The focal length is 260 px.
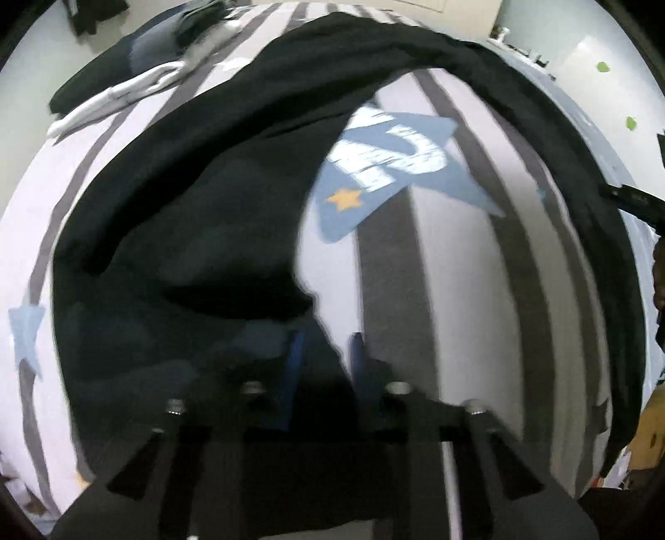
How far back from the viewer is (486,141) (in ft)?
0.52

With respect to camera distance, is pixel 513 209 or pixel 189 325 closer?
pixel 189 325

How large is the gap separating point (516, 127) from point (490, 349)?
0.23m

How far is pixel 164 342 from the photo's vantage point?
102mm

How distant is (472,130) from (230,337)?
227 millimetres

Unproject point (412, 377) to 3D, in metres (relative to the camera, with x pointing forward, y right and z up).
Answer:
(0.092, 0.034, -0.044)

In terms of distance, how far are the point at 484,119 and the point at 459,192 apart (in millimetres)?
126

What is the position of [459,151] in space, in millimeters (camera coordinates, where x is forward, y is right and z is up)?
(149, 94, 83)

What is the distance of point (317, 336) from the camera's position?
4.14 inches

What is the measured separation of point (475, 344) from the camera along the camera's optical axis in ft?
0.31

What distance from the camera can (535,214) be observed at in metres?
0.13

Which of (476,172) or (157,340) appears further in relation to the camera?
(476,172)

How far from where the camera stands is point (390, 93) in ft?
0.60

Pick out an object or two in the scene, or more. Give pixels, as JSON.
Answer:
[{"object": "small yellow star", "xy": [343, 199]}]

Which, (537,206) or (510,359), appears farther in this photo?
(537,206)

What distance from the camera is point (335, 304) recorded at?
0.362 ft

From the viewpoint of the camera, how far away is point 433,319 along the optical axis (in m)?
0.10

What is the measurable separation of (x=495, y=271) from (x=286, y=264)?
0.11 meters
